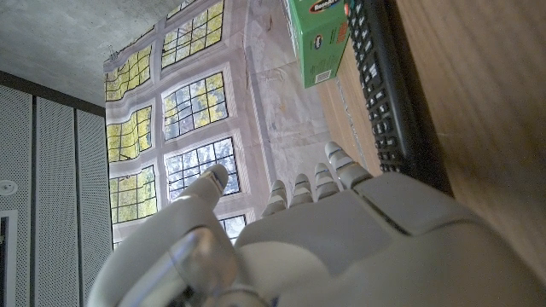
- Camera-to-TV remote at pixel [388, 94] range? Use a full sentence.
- The range from the camera to the TV remote at pixel [388, 94] is 0.121 meters.
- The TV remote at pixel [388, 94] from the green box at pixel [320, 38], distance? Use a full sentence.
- The vector from the TV remote at pixel [388, 94] to the green box at pixel [320, 38] has a length of 0.114 meters.
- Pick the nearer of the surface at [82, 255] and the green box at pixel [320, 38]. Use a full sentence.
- Depth-wise, of the surface at [82, 255] and the green box at pixel [320, 38], the nearer is the green box at pixel [320, 38].
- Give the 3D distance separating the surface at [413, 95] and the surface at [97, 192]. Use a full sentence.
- Measured point to point, the surface at [413, 95] and the surface at [97, 192] are 1.689 meters apart.
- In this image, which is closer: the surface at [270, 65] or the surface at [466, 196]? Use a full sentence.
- Of the surface at [270, 65] and the surface at [466, 196], the shallower in depth is the surface at [466, 196].
